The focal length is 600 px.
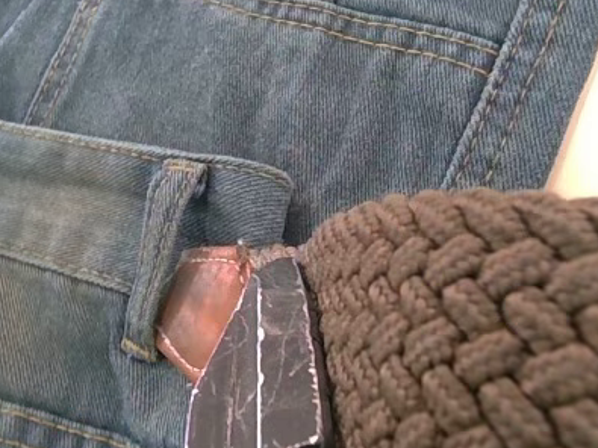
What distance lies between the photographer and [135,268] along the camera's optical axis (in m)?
0.163

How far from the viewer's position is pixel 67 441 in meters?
0.159

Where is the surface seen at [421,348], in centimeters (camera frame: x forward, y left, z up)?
(6.6, -1.3, -1.4)

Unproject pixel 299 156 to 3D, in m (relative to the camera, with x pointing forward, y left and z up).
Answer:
(0.164, 0.000, 0.019)

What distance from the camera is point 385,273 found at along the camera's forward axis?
7.4 cm

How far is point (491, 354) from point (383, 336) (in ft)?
0.040

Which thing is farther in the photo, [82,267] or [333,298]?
[82,267]

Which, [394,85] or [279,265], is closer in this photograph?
[279,265]

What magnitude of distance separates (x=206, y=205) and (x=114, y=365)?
1.99 inches

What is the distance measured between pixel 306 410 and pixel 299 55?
12.6 cm

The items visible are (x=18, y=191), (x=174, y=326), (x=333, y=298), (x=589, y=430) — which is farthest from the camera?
(x=18, y=191)

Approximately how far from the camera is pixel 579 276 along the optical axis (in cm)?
6.2

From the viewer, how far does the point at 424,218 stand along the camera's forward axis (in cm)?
7.4

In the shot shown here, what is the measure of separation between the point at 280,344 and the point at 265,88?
0.112 meters

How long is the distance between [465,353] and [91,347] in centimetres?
12.8

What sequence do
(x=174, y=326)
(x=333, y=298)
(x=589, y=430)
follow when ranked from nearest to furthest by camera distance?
(x=589, y=430) → (x=333, y=298) → (x=174, y=326)

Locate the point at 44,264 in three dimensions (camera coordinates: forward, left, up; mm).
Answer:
(171, 75, -12)

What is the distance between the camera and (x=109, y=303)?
0.537ft

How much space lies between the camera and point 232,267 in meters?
0.123

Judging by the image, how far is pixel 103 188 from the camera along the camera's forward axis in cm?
17.8

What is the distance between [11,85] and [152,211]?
3.62 inches

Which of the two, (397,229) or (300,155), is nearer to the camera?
(397,229)

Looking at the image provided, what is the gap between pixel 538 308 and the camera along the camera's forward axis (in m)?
0.062
